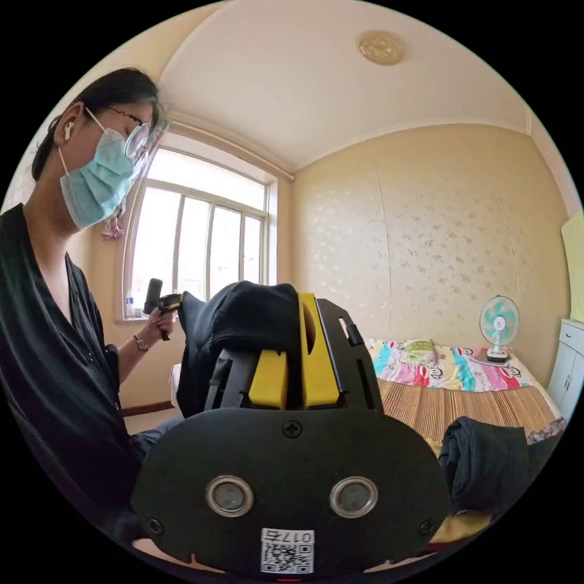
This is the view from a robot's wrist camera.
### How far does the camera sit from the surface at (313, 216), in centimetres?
218.6

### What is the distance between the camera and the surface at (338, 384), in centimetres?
6.4

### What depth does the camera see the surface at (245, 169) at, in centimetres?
201.1

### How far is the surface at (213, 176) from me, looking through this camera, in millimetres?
1809

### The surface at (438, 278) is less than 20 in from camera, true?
No

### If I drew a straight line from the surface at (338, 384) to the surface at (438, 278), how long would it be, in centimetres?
181.3

